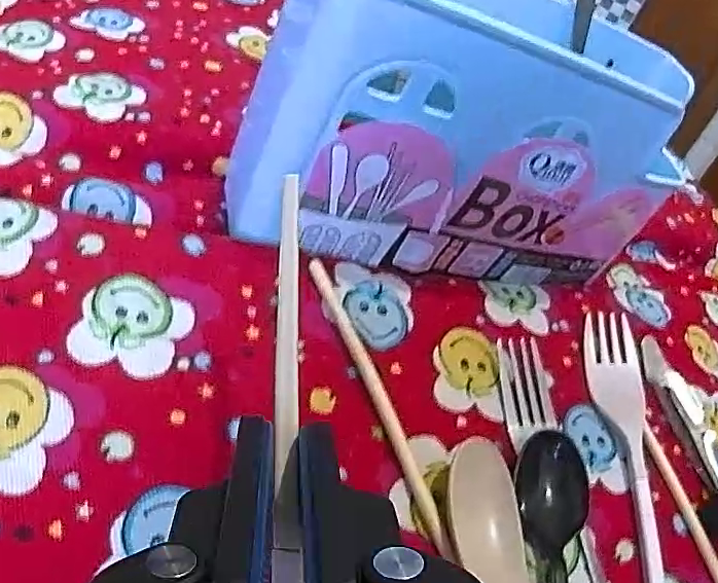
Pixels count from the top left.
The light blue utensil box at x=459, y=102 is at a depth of 19.7 centimeters.
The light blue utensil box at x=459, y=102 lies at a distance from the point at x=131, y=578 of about 16.9 centimeters.
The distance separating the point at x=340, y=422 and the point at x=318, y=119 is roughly 9.6 centimeters.
